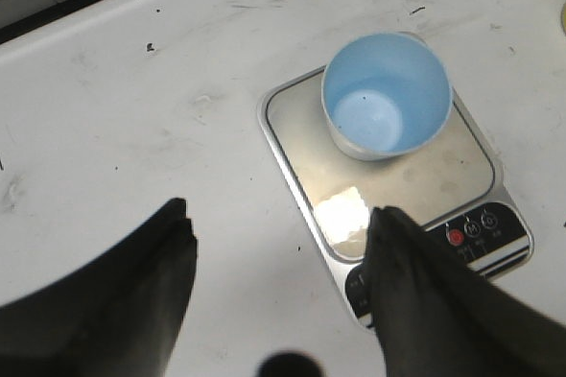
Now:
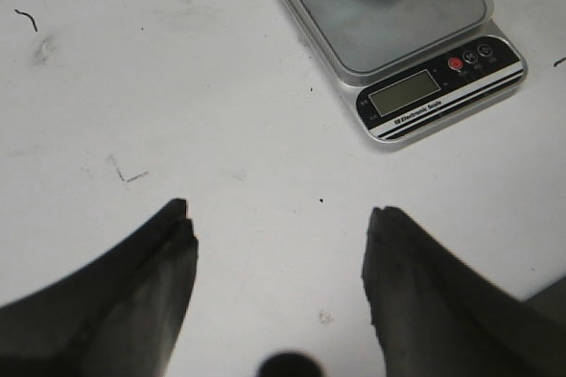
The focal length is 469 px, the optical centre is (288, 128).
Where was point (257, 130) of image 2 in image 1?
[240, 301]
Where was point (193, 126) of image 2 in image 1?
hidden
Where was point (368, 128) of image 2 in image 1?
[357, 315]
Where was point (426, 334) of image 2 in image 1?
on the gripper
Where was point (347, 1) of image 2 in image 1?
[339, 164]
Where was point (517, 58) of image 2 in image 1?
[524, 231]
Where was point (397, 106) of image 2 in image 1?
hidden
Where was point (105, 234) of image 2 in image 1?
out of view
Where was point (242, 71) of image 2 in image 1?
[224, 225]
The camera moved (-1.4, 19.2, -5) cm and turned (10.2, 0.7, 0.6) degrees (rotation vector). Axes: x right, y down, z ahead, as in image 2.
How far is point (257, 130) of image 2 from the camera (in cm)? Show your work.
In image 1: (240, 301)
Lens distortion: small
Without the rotation = (240, 301) rotated by (-10.2, -0.7, -0.6) degrees = (232, 405)
Shift in y = 405 - 130 = 275 px
Pixels from centre = 405 - 128 = 277 px
Depth = (focal length × move down - pixels from centre × move ahead) / shift = (469 × 19.2 - 277 × (-5)) / 275 = (9004.8 - (-1385)) / 275 = 10389.8 / 275 = 37.8 cm
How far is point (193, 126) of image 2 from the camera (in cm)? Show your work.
In image 1: hidden, so can't triangulate
Estimated depth ≈ 38.3 cm
